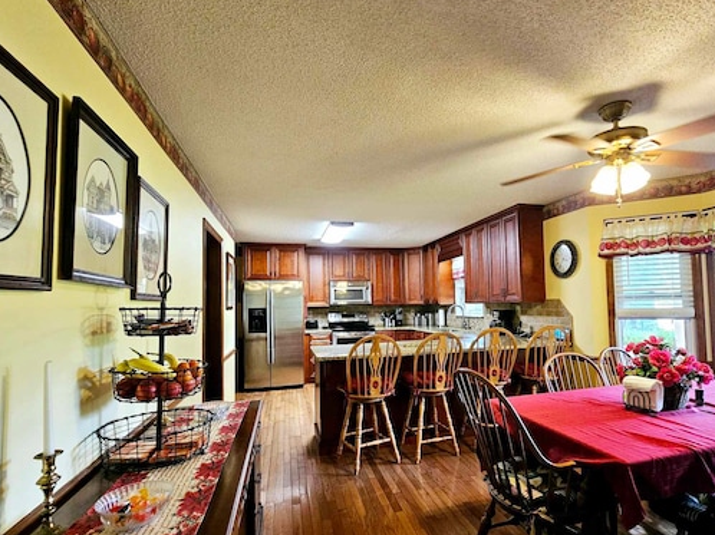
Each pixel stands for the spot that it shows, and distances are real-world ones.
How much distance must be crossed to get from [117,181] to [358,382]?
2202 millimetres

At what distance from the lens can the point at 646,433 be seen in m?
1.58

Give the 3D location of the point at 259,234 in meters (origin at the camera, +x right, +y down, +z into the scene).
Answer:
(-1.33, -0.44, 5.77)

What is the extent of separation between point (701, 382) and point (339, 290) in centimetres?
533

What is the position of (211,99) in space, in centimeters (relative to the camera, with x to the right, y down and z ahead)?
(-69, -81, 206)

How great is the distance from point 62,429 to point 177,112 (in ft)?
5.29

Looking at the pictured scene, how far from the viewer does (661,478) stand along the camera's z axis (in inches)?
52.9

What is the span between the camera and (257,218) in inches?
186

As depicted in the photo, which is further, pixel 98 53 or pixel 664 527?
pixel 664 527

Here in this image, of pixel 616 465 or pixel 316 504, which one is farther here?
pixel 316 504

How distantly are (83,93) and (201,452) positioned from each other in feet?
4.00

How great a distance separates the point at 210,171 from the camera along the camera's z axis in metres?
3.11

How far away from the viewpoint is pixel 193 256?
2976 millimetres

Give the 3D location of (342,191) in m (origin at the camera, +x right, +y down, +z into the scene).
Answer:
(-0.11, -0.66, 3.59)

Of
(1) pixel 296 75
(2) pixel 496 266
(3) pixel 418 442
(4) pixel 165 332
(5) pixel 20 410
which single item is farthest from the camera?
(2) pixel 496 266

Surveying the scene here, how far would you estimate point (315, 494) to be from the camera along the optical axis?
8.79ft

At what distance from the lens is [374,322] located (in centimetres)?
718

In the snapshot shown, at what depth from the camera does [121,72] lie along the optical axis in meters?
1.74

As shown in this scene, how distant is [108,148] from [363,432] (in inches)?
107

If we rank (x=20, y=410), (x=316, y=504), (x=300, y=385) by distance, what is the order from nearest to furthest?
(x=20, y=410) < (x=316, y=504) < (x=300, y=385)

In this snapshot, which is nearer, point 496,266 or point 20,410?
point 20,410

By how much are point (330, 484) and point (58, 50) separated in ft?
9.01

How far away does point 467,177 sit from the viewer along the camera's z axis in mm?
3194
